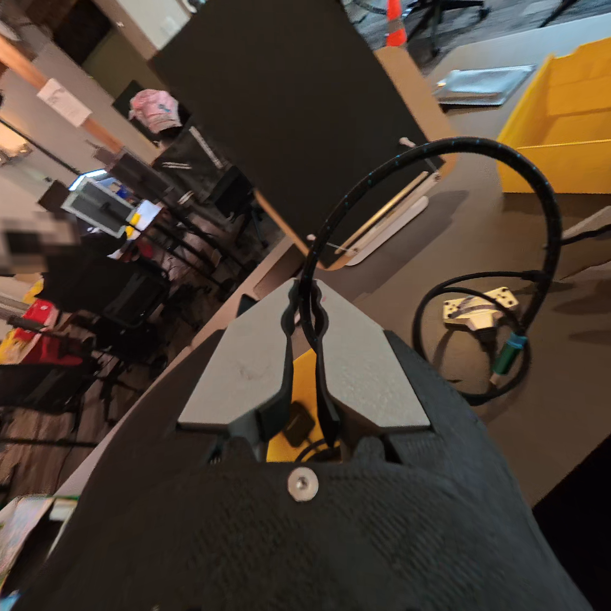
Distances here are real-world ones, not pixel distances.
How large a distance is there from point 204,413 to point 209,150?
191.1 centimetres

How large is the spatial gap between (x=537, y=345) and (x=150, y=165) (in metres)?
1.97

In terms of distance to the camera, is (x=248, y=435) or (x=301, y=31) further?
(x=301, y=31)

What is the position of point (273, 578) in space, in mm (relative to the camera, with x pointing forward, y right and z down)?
(39, -5, 42)

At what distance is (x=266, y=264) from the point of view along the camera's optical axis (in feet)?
2.62

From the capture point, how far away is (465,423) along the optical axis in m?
0.07

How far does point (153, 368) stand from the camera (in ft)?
7.67

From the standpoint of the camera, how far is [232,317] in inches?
30.50

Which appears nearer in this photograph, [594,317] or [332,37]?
[594,317]

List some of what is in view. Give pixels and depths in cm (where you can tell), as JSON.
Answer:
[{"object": "braided HDMI cable", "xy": [469, 149]}, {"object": "silver switch", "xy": [476, 309], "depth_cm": 39.4}]

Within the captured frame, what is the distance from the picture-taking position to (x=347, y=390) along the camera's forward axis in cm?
7.3

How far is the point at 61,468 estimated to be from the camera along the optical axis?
98.97 inches

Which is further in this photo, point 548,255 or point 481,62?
point 481,62

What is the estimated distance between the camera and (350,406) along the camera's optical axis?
0.224ft

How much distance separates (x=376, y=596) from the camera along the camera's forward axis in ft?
0.12

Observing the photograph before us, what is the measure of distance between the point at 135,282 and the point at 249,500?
2.31 m

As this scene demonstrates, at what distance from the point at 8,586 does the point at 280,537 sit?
0.97 meters

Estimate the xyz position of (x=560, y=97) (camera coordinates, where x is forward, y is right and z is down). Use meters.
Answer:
(0.460, 0.457, -0.372)
